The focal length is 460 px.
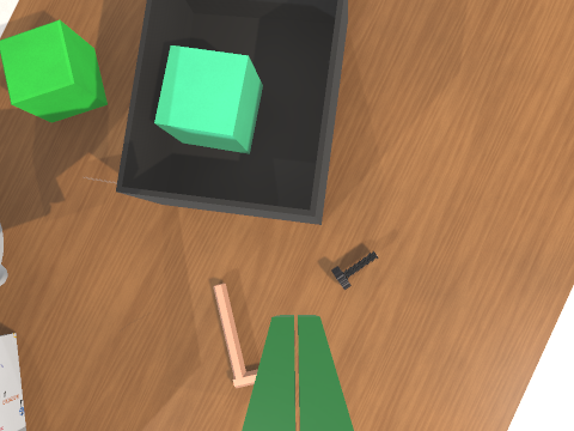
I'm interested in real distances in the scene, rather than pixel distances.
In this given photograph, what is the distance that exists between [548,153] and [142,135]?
198mm

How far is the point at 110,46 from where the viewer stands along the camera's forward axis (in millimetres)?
265

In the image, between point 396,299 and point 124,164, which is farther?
point 396,299

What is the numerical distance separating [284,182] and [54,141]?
0.135 meters

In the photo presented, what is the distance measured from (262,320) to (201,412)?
57 millimetres

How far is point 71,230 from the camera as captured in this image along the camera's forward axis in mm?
258

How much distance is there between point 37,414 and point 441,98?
0.896 feet

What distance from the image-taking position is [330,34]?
0.807 feet

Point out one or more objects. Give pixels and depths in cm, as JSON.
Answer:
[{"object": "bolt", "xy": [352, 269], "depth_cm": 23.0}, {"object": "bin", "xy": [282, 113], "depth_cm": 24.5}, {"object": "hex key", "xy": [232, 339], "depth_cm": 23.5}, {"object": "cube", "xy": [209, 98], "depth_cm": 21.1}]

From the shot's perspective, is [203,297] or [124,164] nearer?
[124,164]

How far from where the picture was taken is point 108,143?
0.260m

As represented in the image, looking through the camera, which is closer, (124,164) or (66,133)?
(124,164)

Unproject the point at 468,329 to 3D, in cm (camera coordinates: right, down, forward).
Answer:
(8.9, 5.6, 22.7)

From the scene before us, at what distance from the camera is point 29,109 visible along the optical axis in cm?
24.2

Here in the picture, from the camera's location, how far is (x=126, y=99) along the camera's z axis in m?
0.261

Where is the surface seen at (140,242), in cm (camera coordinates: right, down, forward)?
(-8.0, 1.5, 25.2)

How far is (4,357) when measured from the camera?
0.802 ft

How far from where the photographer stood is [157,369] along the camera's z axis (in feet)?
0.804
